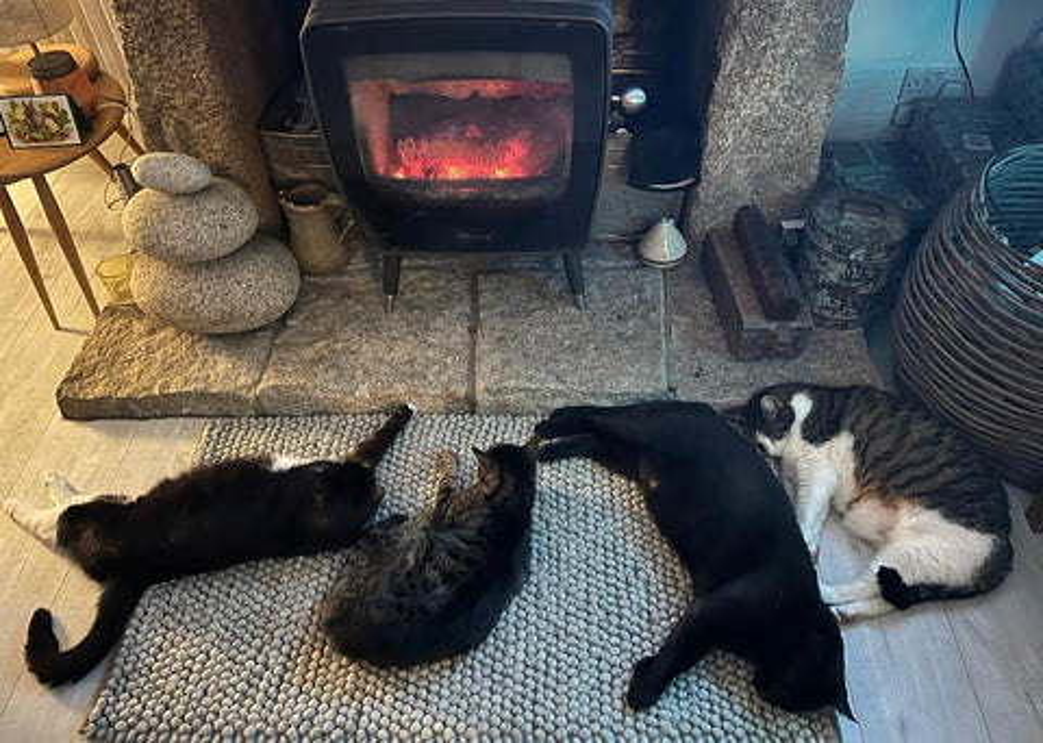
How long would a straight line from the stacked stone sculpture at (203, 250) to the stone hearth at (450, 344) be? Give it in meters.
about 0.43 metres
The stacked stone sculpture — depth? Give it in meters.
about 1.65 metres
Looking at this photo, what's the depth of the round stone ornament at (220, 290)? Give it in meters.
about 1.70 metres
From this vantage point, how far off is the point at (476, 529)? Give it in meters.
about 1.45 metres
